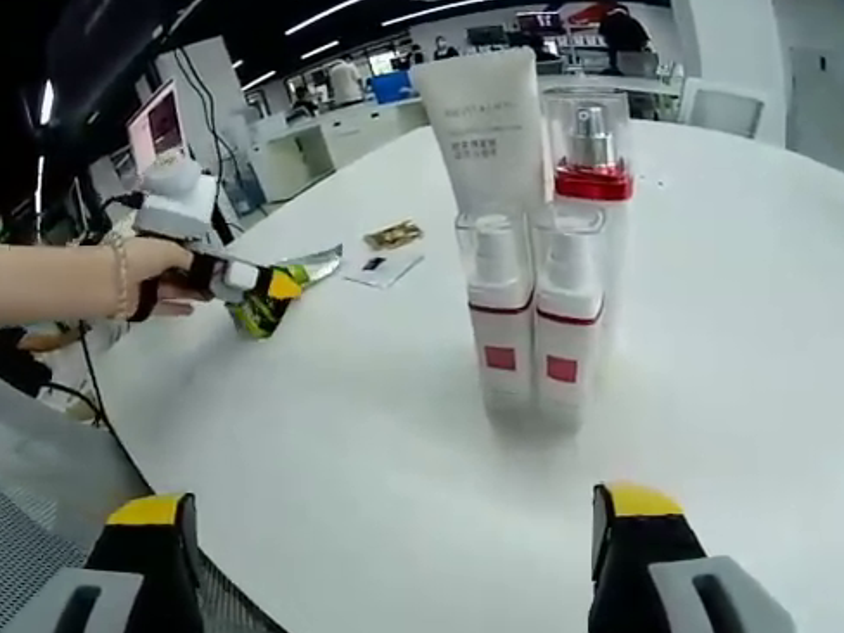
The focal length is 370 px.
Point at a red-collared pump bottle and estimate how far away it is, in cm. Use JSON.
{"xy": [495, 255], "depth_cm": 14.2}
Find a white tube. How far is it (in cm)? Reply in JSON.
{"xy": [479, 99], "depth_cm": 14.2}
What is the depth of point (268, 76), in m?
4.25
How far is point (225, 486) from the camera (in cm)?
22.1
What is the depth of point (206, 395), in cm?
30.6
